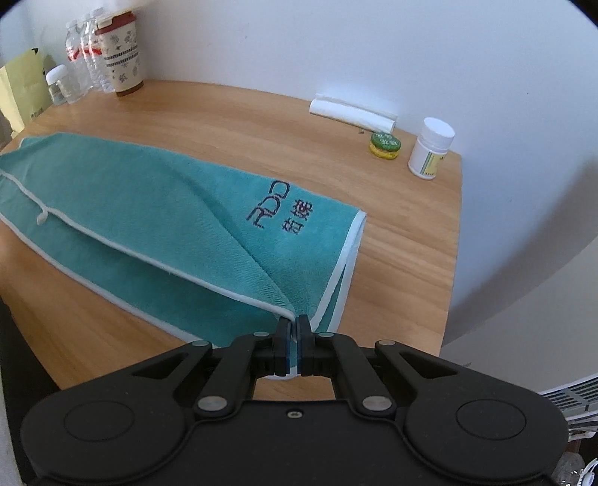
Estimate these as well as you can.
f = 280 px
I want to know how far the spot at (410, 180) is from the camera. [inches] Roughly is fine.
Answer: 12
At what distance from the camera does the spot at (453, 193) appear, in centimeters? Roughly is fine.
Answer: 30
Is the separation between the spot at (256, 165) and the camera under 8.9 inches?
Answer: No.
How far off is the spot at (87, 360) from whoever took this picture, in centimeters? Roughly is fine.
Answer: 18
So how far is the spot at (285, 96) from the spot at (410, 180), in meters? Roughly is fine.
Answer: 0.25
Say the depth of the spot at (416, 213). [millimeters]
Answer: 272
